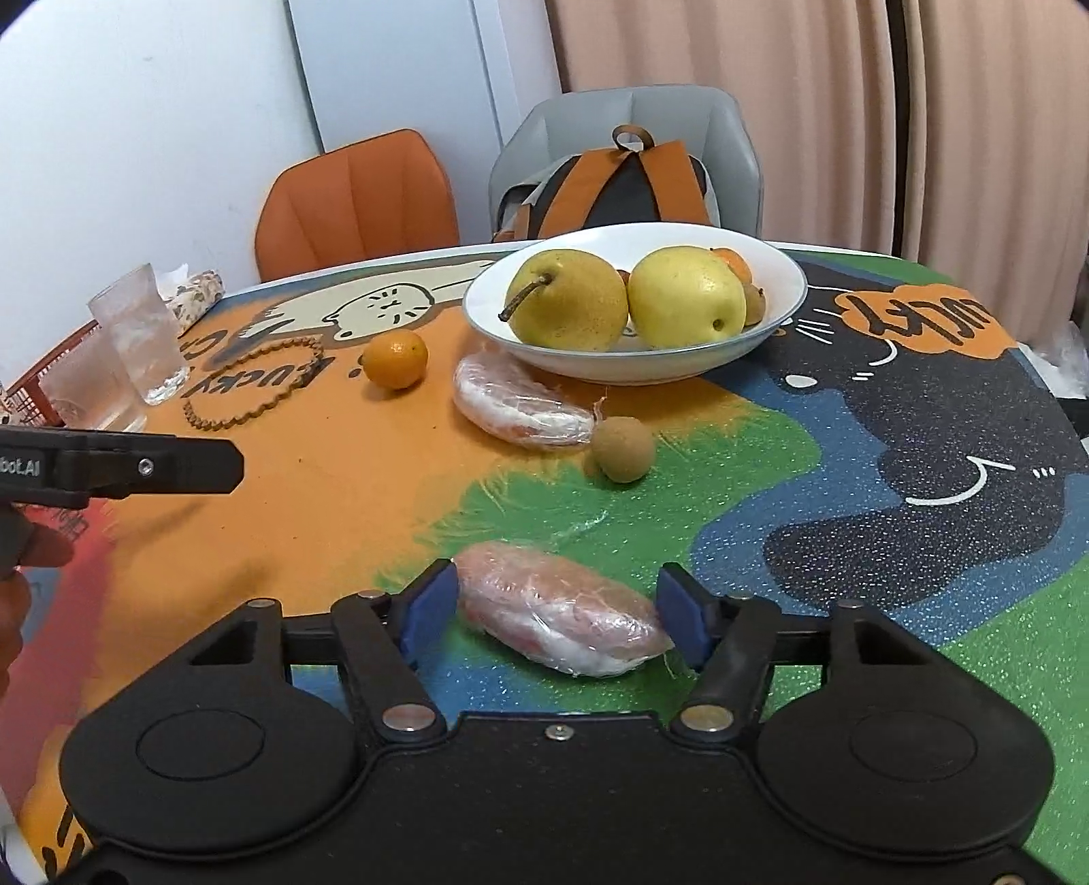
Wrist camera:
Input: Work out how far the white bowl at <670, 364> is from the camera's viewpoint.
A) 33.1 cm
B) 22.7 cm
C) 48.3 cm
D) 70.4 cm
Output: B)
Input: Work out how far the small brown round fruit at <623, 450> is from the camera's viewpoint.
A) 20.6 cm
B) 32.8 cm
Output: A)
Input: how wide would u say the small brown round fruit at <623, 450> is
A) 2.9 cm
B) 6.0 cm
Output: A)
